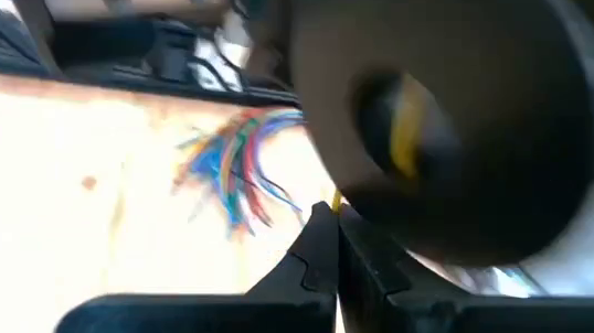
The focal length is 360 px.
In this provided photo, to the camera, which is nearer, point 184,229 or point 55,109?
point 184,229

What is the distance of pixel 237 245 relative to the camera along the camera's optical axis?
11.18 inches

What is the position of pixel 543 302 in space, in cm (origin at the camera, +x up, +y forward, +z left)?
(-1.3, 3.4, -2.4)

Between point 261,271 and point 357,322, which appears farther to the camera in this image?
point 261,271

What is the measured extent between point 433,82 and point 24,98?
1.164ft

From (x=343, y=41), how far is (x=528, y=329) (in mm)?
78

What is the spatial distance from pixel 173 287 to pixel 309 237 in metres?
0.197

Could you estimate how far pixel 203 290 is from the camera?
0.821 feet

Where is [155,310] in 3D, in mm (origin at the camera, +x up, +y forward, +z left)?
(-14, 34, 13)

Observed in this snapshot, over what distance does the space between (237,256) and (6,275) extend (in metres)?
0.144

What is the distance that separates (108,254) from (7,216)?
70mm

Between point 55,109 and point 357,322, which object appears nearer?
point 357,322

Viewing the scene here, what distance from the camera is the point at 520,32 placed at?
2.47 inches

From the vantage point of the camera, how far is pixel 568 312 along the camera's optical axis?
33 mm

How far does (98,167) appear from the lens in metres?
0.288

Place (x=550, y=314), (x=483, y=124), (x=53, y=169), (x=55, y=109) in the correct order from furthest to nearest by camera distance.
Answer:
(x=55, y=109)
(x=53, y=169)
(x=483, y=124)
(x=550, y=314)

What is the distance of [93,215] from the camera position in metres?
0.260

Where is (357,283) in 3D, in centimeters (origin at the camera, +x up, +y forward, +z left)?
(-2.5, 7.6, -1.3)

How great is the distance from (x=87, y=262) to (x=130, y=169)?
86mm

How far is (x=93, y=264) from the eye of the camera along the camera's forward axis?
237 mm

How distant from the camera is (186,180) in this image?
12.17 inches

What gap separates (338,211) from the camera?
0.100 meters

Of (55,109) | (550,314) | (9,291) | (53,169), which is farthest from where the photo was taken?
(55,109)
